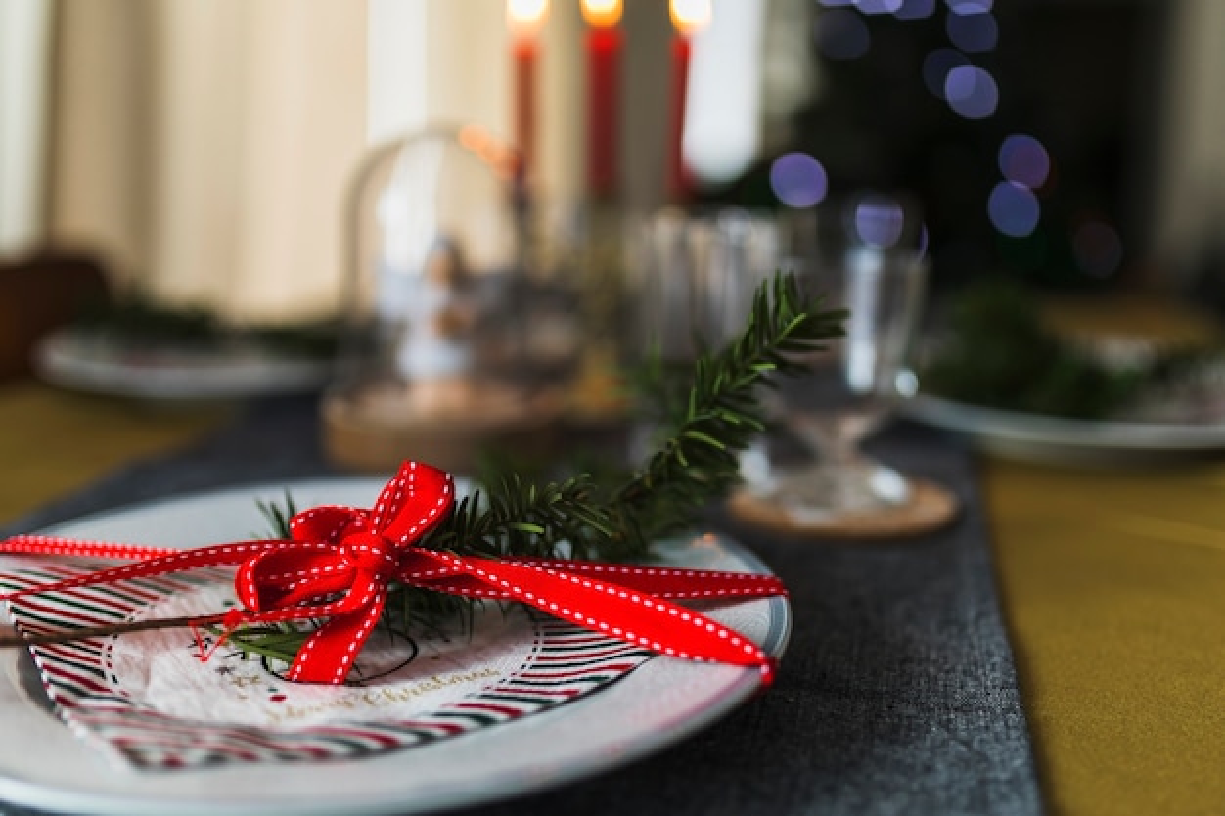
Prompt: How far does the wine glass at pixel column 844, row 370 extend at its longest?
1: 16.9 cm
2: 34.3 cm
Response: 1

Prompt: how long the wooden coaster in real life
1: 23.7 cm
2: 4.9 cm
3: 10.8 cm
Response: 3

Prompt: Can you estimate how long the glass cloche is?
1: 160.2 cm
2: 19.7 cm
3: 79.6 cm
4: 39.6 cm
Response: 2

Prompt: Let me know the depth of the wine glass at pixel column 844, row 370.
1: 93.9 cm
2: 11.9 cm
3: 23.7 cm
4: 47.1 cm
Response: 1

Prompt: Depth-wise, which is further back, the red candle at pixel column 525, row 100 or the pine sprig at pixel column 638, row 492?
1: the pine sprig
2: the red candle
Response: 2

